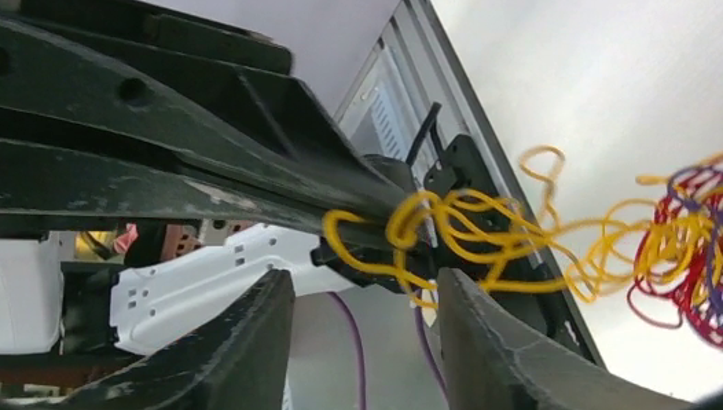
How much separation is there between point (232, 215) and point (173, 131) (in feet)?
0.088

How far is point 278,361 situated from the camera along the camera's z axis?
0.128 metres

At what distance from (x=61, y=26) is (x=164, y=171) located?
0.156 ft

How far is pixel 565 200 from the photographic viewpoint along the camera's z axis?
0.420 m

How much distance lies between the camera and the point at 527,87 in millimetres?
469

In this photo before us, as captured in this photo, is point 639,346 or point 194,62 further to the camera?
point 639,346

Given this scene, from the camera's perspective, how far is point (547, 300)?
0.421m

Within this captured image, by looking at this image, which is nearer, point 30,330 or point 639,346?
point 639,346

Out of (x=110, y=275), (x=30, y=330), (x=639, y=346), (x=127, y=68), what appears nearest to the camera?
(x=127, y=68)

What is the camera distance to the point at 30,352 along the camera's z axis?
0.438m

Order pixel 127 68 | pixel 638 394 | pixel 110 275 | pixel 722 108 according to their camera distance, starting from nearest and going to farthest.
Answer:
pixel 638 394
pixel 127 68
pixel 722 108
pixel 110 275

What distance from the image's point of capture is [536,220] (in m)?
0.443

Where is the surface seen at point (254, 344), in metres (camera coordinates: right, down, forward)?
(-0.018, 0.024, 0.103)

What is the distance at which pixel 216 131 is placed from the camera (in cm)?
15.6

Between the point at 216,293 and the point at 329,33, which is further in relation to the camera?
the point at 329,33

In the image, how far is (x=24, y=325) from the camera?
409 millimetres

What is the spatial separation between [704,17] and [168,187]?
330 mm

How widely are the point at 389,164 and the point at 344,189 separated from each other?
0.273m

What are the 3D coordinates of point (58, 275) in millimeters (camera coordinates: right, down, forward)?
(-206, 48, 404)

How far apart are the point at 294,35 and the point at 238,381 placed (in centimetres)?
62.0

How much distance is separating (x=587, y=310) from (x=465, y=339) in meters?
0.316

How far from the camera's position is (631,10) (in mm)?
389

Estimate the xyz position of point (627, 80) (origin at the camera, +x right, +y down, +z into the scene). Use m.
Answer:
(0.174, -0.081, 0.387)
